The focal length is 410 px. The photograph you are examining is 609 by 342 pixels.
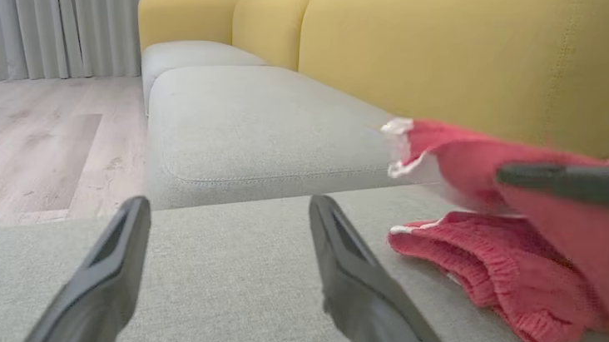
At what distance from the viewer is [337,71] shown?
1.37 metres

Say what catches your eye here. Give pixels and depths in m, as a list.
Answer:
- shorts (568, 258): 0.249 m

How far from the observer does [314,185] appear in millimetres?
654

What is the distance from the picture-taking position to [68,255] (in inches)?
12.18

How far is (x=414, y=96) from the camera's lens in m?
1.01

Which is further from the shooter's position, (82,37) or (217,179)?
(82,37)

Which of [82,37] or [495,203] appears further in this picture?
[82,37]

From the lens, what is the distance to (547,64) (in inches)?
28.69

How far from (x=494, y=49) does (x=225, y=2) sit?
2226 millimetres

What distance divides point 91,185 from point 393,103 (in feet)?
3.25

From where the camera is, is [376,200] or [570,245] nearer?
[570,245]

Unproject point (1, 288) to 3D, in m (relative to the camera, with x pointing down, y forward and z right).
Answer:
(0.087, 0.261, -0.221)

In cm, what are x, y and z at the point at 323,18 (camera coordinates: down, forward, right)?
(-53.5, 146.9, 6.2)

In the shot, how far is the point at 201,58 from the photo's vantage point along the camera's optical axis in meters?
1.82

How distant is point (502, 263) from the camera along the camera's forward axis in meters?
0.26

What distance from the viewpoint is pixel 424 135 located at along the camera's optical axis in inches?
11.35

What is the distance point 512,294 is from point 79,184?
4.438 feet

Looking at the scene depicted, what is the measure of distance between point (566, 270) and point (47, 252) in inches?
14.53
